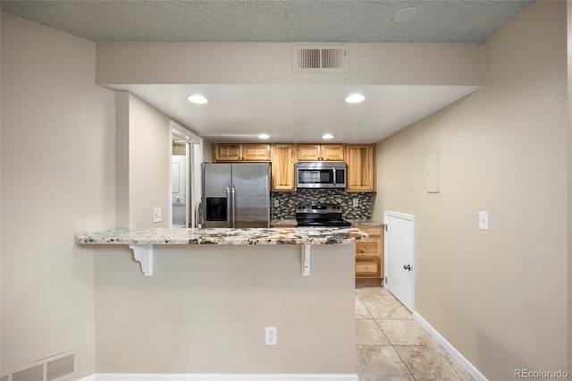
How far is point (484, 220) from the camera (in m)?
1.686
